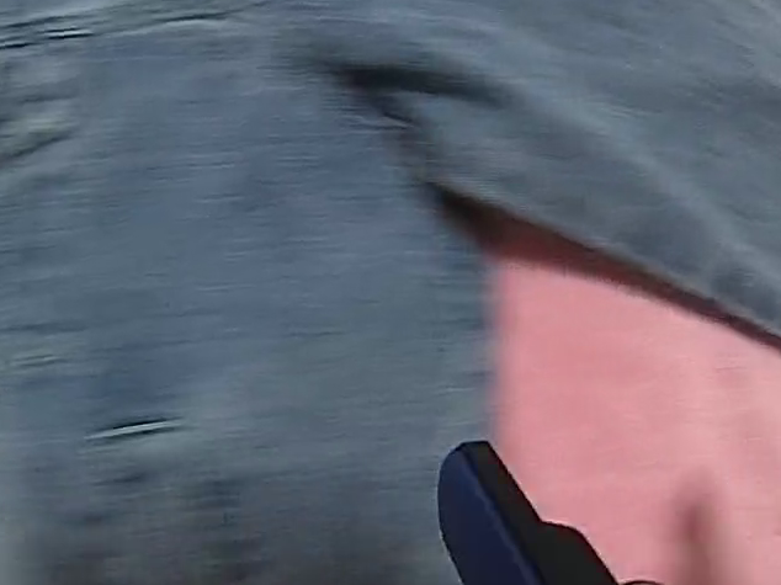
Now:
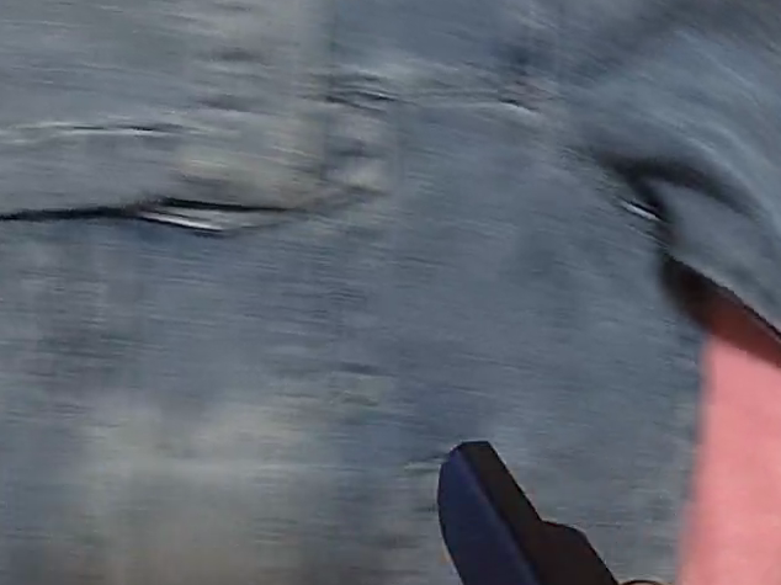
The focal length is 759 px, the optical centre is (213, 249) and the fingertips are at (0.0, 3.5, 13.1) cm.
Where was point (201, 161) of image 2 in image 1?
out of view
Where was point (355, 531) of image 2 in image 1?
[40, 506]
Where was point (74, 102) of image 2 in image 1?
out of view
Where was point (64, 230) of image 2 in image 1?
out of view
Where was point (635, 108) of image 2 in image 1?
[361, 8]
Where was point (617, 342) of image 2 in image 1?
[353, 277]
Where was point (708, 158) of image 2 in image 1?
[457, 58]
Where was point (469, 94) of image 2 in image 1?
[167, 16]
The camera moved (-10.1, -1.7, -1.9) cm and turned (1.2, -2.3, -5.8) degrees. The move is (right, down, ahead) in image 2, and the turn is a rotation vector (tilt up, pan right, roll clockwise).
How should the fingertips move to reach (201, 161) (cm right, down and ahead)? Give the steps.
Same point in image 1: out of view, so can't triangulate
Depth ≈ 28.7 cm
Right of the camera = (x − centre x) × depth / focal length = (201 − 213) × 28.7 / 759 = -0.5 cm
Down from the camera = (y − centre y) × depth / focal length = (161 − 249) × 28.7 / 759 = -3.3 cm
From the fingertips = (right, down, depth) − fingertips = (-0.5, -3.3, 28.7) − (0.0, 3.5, 13.1) = (-0.5, -6.8, 15.6) cm
Between the fingers? no
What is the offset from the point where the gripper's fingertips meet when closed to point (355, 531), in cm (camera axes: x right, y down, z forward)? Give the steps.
Same point in image 1: (40, 506)
Lens distortion: noticeable, but triangulation still works here
With the camera's turn undone = (40, 506) rotated by (-1.2, 2.3, 5.8) degrees = (45, 504)
Shift in x = 45 − 355 = -310 px
Pixels from centre = 45 − 213 = -168 px
Depth = (focal length × move right − pixels from centre × move ahead) / shift = (759 × (-10.1) − (-168) × (-1.9)) / (-310) = (-7665.9 − 319.2) / (-310) = -7985.1 / (-310) = 25.8 cm
Right of the camera ≈ 5.1 cm
Down from the camera ≈ 10.2 cm
From the fingertips = (right, down, depth) − fingertips = (5.1, 10.2, 25.8) − (0.0, 3.5, 13.1) = (5.1, 6.7, 12.7) cm
Between the fingers? no
